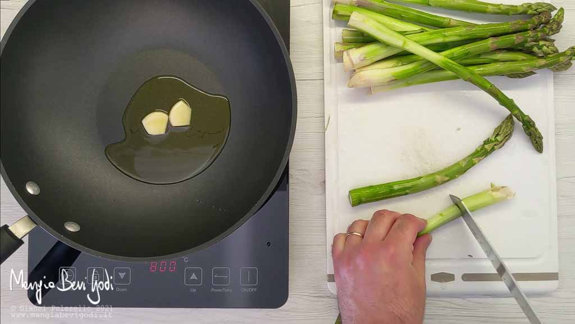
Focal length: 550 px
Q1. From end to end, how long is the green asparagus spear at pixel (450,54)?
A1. About 9.1 inches.

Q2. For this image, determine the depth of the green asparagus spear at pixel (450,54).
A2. About 22.7 inches.

